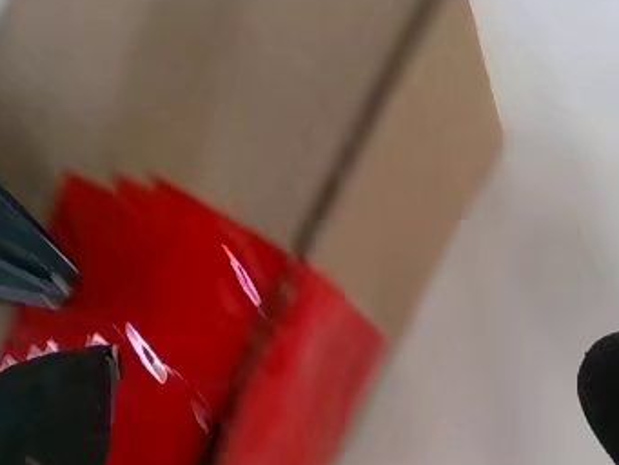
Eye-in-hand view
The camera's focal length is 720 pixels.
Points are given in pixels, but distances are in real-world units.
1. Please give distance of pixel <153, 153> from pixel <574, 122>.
around 9.3 cm
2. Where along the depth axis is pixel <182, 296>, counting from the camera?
around 11.7 cm
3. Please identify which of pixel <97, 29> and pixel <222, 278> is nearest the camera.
pixel <222, 278>
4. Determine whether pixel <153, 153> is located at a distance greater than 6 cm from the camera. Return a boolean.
true
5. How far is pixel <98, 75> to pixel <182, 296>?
around 5.1 cm
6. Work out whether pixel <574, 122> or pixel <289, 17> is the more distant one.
pixel <574, 122>
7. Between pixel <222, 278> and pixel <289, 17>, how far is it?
around 4.8 cm
